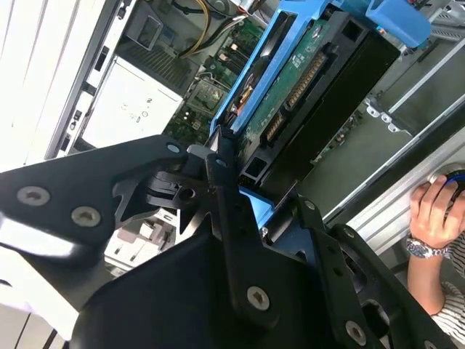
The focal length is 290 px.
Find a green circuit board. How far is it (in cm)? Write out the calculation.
Position in the image: (302, 56)
Endpoints: (238, 157), (325, 20)
Size in pixels = √((325 - 238)² + (157 - 20)²) = 162 px
Physical size ≈ 6.5 cm
Depth = focal length · physical size / size in pixels = 290 · 6.5 / 162 = 11.6 cm
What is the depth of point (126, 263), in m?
0.695
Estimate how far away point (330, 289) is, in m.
0.077
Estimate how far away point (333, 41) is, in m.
0.098
